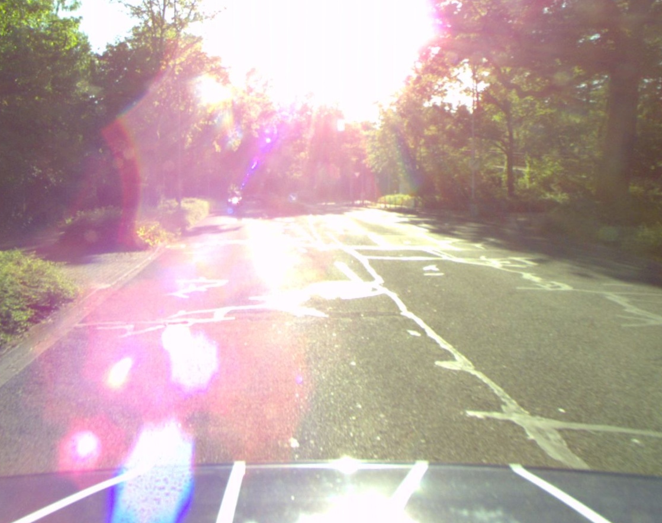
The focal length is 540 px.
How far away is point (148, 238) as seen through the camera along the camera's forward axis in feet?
49.1

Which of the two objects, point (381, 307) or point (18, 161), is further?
point (18, 161)

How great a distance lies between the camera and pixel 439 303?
9.19 meters

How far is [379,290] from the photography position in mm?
10179

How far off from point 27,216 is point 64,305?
13438mm

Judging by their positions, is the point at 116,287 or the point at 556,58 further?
the point at 556,58

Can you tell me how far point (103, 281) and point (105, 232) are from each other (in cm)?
516

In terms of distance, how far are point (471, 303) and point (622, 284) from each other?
13.8 feet

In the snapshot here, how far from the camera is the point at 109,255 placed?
44.2ft

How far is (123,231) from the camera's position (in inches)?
578

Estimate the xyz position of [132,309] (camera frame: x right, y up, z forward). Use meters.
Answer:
(-3.01, -0.72, 7.79)

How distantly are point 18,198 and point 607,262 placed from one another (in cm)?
1780

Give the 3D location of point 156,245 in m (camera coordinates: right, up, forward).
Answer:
(-5.10, 0.43, 14.84)

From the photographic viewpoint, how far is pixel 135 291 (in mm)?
8986

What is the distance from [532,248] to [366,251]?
5.61 m

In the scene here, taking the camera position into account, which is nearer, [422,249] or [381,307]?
[381,307]

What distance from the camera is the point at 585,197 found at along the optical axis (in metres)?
32.6

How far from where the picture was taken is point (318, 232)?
2380cm

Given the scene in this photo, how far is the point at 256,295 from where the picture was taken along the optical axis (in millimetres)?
9712

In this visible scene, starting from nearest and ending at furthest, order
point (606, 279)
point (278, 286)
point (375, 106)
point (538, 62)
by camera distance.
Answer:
point (278, 286) → point (606, 279) → point (538, 62) → point (375, 106)

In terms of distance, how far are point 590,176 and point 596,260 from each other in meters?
17.4

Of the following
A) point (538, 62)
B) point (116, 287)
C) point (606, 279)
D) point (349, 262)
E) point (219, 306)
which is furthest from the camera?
point (538, 62)

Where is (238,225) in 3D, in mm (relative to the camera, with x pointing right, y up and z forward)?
(-4506, 1691, 24769)
